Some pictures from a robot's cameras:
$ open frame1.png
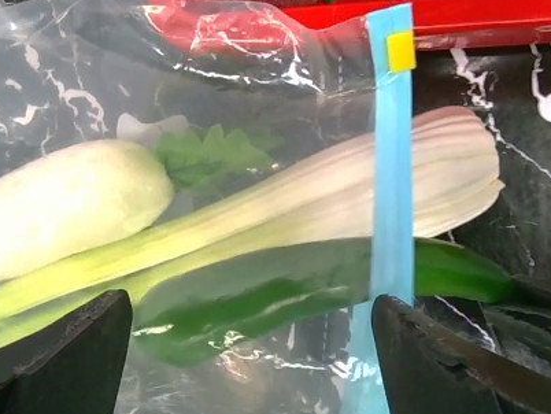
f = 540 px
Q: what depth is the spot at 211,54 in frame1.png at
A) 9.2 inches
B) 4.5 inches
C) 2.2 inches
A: A
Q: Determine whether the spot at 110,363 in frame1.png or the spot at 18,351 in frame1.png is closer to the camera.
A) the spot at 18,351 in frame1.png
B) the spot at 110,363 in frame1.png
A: A
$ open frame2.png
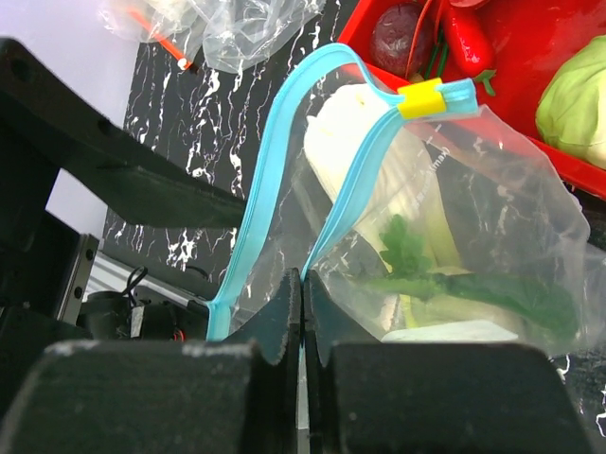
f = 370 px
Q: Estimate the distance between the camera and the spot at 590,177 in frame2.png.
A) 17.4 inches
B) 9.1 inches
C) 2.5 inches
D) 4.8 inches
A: B
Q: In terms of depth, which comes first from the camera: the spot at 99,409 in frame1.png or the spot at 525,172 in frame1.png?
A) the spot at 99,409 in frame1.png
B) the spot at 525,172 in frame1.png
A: A
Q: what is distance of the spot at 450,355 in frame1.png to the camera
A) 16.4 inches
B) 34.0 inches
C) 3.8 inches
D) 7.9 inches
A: C
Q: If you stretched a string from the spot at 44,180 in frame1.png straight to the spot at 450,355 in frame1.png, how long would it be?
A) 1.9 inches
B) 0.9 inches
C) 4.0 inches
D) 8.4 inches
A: D
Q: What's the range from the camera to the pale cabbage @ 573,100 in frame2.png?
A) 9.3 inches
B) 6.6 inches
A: A
